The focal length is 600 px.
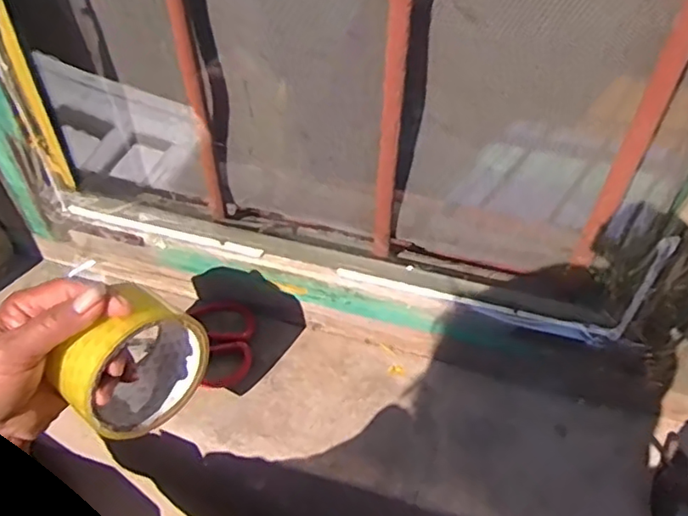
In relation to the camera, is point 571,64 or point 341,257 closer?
point 571,64

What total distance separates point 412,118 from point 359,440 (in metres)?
0.255

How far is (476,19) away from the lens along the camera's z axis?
1.226ft

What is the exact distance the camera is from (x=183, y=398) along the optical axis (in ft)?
1.382

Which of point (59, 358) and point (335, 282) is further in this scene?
point (335, 282)

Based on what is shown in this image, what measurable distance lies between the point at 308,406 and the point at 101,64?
12.83 inches

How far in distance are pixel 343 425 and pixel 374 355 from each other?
7.0 cm

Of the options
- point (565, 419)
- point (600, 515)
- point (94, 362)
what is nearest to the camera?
point (94, 362)

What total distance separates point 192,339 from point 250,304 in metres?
0.130

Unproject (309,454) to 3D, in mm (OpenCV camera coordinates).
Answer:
(-27, 154, 471)

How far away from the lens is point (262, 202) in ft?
1.910

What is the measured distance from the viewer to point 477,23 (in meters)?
0.375

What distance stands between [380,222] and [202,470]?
0.311 m

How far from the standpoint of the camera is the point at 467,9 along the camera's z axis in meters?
0.372

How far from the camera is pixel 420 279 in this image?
0.471m

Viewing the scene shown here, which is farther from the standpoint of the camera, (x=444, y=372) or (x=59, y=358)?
(x=444, y=372)

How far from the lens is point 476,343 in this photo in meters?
0.492

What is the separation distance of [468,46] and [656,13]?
4.26 inches

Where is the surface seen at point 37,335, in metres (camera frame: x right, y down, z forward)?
(-0.178, 0.045, 0.348)

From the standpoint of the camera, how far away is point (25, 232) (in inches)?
22.65

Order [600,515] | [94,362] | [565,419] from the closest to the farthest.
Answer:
[94,362], [600,515], [565,419]

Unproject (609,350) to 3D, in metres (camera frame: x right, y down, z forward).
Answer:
(0.197, 0.069, 0.446)

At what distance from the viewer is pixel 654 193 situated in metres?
0.428
